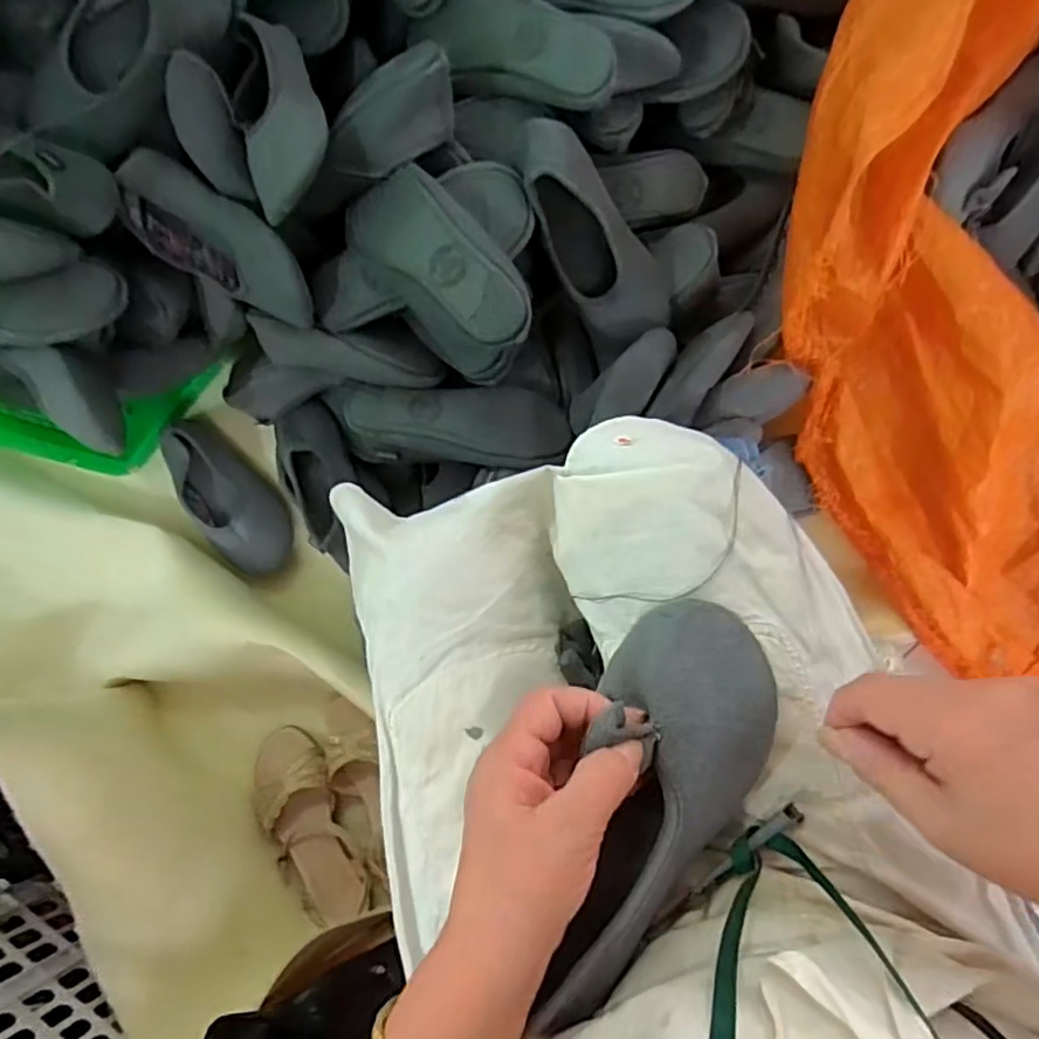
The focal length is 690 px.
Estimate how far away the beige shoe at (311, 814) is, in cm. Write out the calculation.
Edges: (271, 733), (343, 924)
Physical size parallel to the image plane ≈ 24.7 cm
Apparent size = sqrt((343 - 271)^2 + (924 - 733)^2) = 204 px
Depth = focal length * physical size / apparent size = 690 * 24.7 / 204 = 83.5 cm
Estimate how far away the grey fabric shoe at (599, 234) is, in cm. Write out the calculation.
Edges: (532, 118), (640, 337)
Physical size parallel to the image plane ≈ 25.0 cm
Apparent size = sqrt((640 - 532)^2 + (337 - 118)^2) = 244 px
Depth = focal length * physical size / apparent size = 690 * 25.0 / 244 = 70.7 cm
